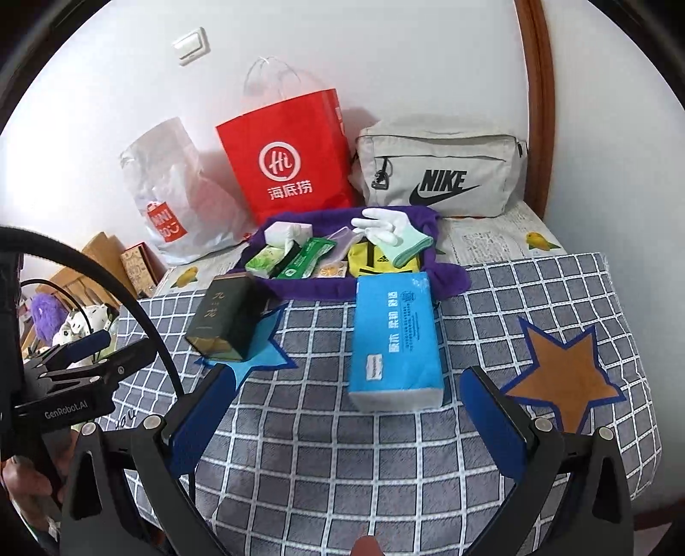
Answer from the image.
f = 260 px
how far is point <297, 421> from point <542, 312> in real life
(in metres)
about 0.346 m

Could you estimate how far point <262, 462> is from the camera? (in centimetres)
about 23.4 cm

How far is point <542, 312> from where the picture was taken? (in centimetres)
about 29.2 cm

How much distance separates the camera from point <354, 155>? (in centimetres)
about 53.4 cm

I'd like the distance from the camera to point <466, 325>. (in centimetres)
about 30.9 cm

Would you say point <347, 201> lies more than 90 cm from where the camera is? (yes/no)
no

